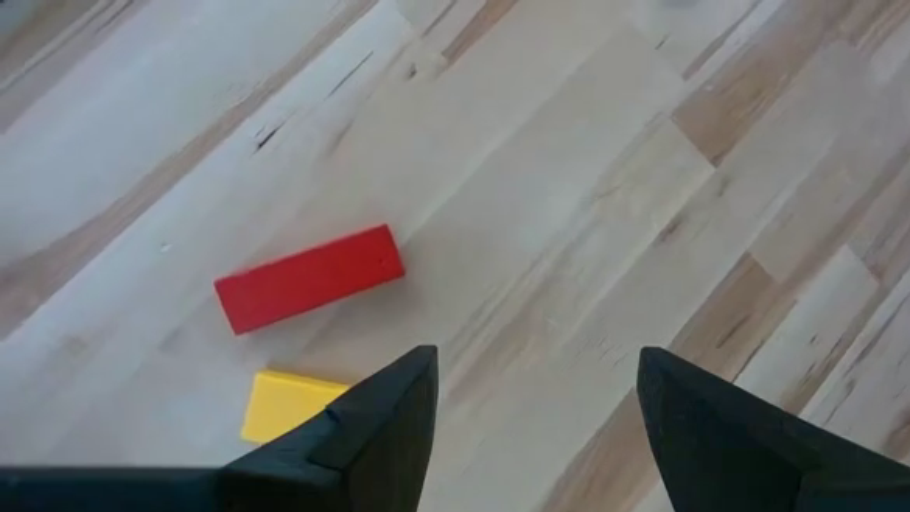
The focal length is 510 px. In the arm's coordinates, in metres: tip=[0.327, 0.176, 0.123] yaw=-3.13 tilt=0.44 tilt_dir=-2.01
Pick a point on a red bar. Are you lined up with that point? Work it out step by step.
Red bar: at (308, 279)
Where the gripper would land: (465, 338)
Gap right in the picture ≈ -0.070 m
Gap up in the picture ≈ 0.028 m
Picture right, in the arm's axes = (cos(yaw), sin(yaw)) = (cos(-3.13), sin(-3.13)) = (-1.000, -0.012)
Picture up, in the arm's axes = (-sin(yaw), cos(yaw)) = (0.012, -1.000)
Move = gap right · picture right + gap up · picture up = -0.070 · (-1.000, -0.012) + 0.028 · (0.012, -1.000) = (0.070, -0.027) m
New position = tip + move = (0.327, 0.176) + (0.070, -0.027) = (0.397, 0.149) m
Length of the move = √(0.070² + (-0.027)²) = 0.075 m
Lined up (within 0.02 m)? 0.075 ≥ 0.02, so no
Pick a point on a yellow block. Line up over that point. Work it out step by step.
Yellow block: at (288, 406)
Where the gripper would land: (465, 338)
Gap right in the picture ≈ -0.078 m
Gap up in the picture ≈ -0.027 m
Picture right, in the arm's axes = (cos(yaw), sin(yaw)) = (cos(-3.13), sin(-3.13)) = (-1.000, -0.012)
Picture up, in the arm's axes = (-sin(yaw), cos(yaw)) = (0.012, -1.000)
Move = gap right · picture right + gap up · picture up = -0.078 · (-1.000, -0.012) + (-0.027) · (0.012, -1.000) = (0.078, 0.028) m
New position = tip + move = (0.327, 0.176) + (0.078, 0.028) = (0.405, 0.204) m
Length of the move = √(0.078² + 0.028²) = 0.083 m
Lined up already (within 0.02 m)? 0.083 ≥ 0.02, so no
